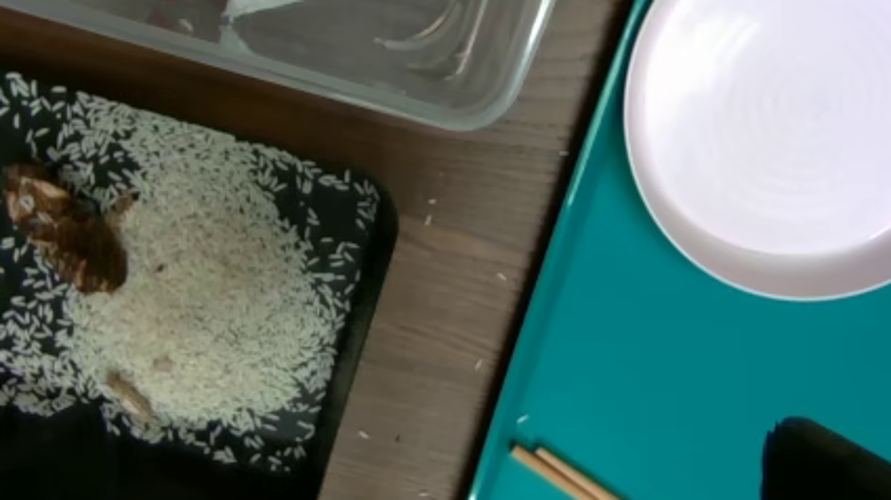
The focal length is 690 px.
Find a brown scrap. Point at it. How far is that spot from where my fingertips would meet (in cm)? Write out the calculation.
Where the fingertips would meet: at (434, 443), depth ≈ 9.5 cm
Brown scrap: at (53, 219), depth ≈ 30.6 cm
Ahead = object depth − fingertip depth = 30.6 − 9.5 = 21.1 cm
Right of the fingertips ≈ -17.4 cm
Down from the fingertips ≈ -2.6 cm
Straight-line distance = √(ahead² + right² + down²) = √(21.1² + (-17.4)² + (-2.6)²) = 27.5 cm
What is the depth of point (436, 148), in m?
0.325
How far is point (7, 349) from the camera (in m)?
0.337
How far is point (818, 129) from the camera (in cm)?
32.5
